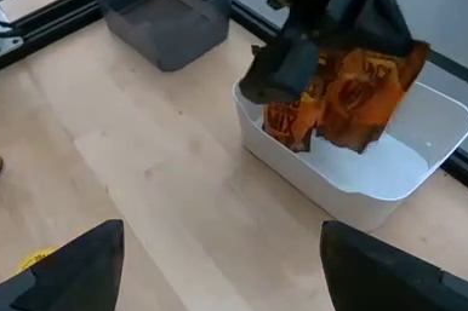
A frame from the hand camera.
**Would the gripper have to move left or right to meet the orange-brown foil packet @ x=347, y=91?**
right

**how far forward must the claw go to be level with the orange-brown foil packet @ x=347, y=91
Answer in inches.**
approx. 10.1 in

